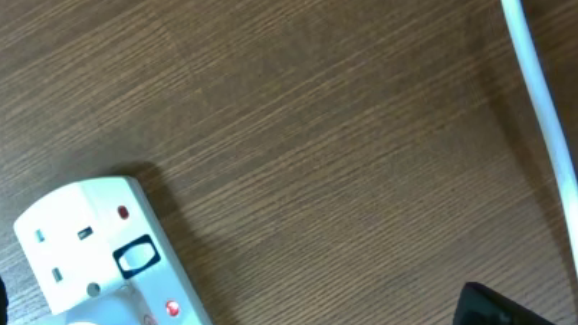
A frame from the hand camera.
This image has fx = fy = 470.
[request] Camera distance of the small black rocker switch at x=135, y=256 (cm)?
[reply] ~22.9 centimetres
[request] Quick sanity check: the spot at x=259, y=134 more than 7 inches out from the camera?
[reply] yes
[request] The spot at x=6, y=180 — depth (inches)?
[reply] ~10.0 inches
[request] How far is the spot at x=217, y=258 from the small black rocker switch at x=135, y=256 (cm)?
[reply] ~4.3 centimetres
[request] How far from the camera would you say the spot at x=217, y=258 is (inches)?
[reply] ~9.8 inches
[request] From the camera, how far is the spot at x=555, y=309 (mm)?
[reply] ~242 millimetres
